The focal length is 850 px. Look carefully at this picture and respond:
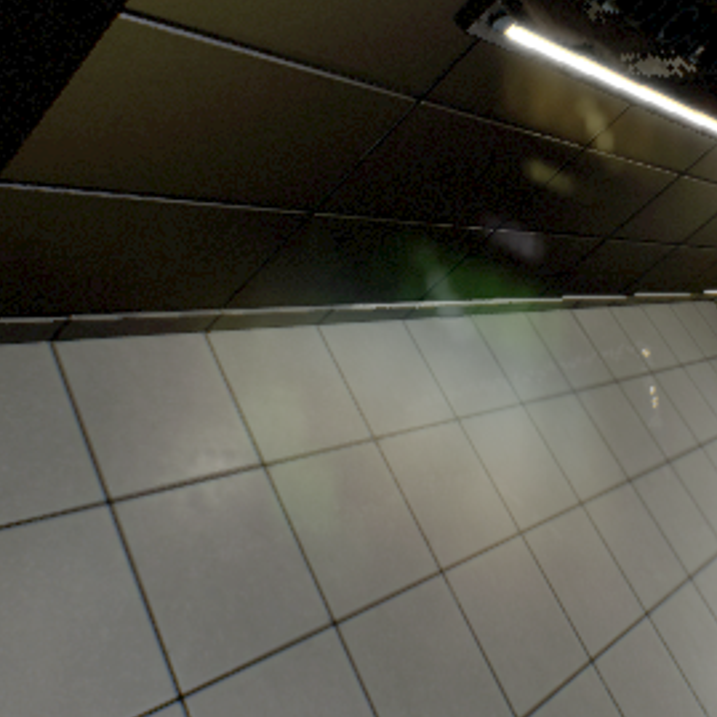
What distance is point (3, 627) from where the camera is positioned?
83.8 inches

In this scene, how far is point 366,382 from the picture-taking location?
130 inches

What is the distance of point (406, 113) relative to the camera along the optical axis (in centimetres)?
233

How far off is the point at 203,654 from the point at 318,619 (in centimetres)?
36

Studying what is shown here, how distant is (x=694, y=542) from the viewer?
415cm

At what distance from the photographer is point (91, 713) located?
2.14 m

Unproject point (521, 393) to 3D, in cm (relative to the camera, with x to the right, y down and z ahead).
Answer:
(76, 15, 394)

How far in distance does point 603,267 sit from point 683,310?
1.88m

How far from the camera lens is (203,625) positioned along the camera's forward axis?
2.40 m

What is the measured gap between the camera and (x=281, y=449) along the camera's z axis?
2.87 metres

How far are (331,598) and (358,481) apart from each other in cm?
43

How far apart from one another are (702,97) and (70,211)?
7.33 feet

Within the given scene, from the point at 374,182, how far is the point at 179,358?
0.81m

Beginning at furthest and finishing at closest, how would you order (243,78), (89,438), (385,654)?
(385,654)
(89,438)
(243,78)

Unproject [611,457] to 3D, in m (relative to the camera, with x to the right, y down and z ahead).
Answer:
(1.24, 0.47, 4.12)

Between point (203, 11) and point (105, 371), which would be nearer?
point (203, 11)

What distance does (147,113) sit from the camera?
1921 mm

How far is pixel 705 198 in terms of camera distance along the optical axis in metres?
4.27

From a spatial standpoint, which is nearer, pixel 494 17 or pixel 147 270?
pixel 494 17

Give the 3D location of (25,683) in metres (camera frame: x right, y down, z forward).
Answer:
(-0.65, 0.64, 2.10)

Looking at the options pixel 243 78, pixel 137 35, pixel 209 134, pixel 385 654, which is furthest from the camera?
pixel 385 654

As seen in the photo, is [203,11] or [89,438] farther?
[89,438]

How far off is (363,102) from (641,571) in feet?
8.21
